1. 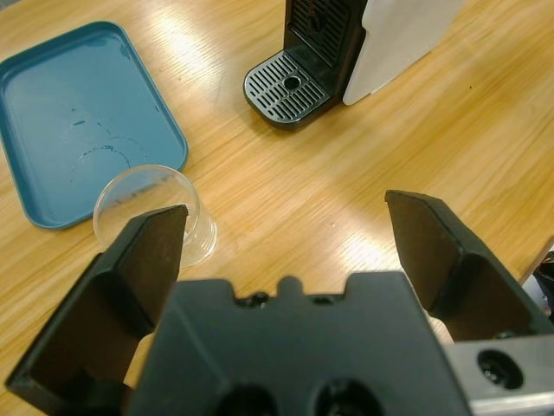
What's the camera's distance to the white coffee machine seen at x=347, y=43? Around 22.7 cm.
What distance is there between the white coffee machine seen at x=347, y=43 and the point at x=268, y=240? My estimate is 19.5 cm.
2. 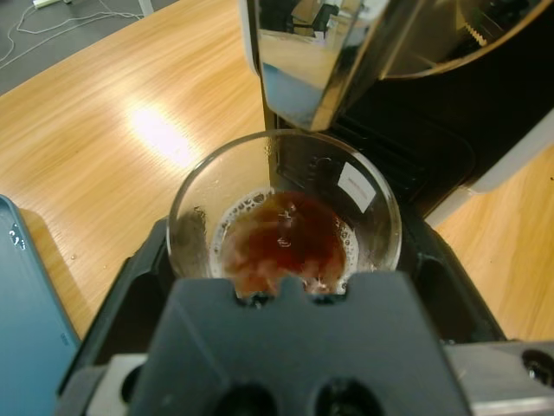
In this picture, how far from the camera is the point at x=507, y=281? Approximately 18.2 cm.
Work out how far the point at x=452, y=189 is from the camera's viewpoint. Close to 8.7 cm.
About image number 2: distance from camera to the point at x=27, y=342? Looks like 15.8 cm.
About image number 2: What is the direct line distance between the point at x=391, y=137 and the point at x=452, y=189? About 2.7 cm.
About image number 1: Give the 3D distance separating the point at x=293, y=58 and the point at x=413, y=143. Somewhere around 17.3 cm.
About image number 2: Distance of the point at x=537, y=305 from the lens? Looks like 17.4 cm.
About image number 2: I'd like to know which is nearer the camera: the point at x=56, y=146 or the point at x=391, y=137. The point at x=391, y=137 sits closer.
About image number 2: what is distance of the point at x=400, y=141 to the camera About 8.6 cm.
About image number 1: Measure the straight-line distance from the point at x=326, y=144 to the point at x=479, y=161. My estimate is 18.8 cm.
